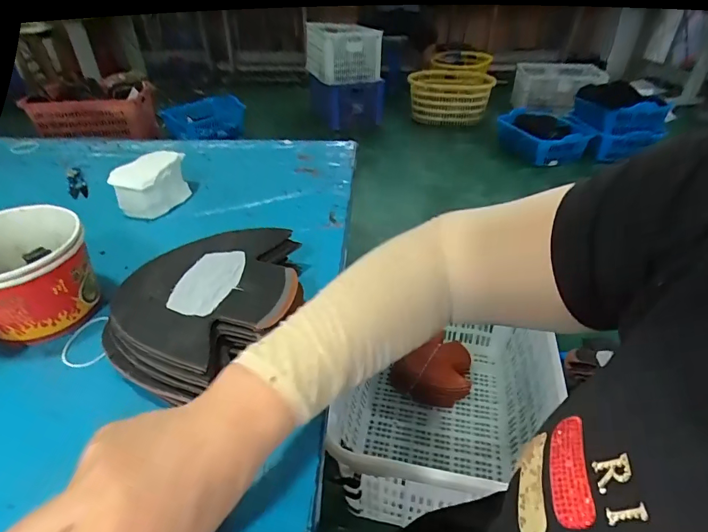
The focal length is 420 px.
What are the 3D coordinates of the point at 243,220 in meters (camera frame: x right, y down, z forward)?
(-0.157, -0.064, 0.594)

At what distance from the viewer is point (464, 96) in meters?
2.58

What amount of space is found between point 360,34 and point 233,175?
1937 mm

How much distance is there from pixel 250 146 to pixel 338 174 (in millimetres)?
200

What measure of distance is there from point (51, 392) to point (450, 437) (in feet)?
3.29

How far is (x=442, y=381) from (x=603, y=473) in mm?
1051

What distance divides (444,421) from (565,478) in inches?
42.07

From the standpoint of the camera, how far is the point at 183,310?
0.36 meters

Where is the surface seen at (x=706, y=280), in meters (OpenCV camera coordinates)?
(0.139, 0.006, 0.165)

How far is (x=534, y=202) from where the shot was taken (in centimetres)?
29.0

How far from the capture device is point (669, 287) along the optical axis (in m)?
0.18

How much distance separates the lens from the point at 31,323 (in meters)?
0.38

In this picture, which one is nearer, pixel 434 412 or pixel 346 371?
pixel 346 371

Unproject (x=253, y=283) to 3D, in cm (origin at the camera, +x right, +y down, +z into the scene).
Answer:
(-9.7, 1.7, 40.5)

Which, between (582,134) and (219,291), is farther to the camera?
(582,134)

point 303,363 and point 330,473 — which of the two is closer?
point 303,363

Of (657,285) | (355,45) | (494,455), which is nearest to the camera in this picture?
(657,285)

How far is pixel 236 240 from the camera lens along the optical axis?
0.44 metres

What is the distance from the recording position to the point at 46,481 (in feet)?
0.98

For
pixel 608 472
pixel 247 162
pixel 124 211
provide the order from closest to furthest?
pixel 608 472, pixel 124 211, pixel 247 162

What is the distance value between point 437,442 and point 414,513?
300 mm

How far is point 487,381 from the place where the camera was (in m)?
1.28

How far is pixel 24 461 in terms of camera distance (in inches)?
12.34
